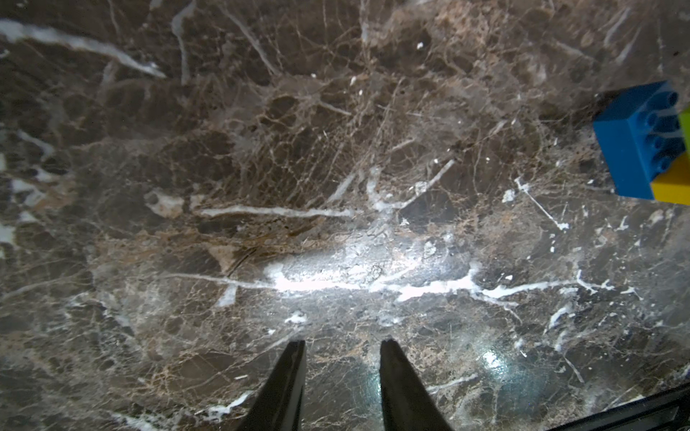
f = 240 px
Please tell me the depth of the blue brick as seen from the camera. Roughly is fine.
152 mm

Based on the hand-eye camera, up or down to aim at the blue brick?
up

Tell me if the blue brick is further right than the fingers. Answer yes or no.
yes

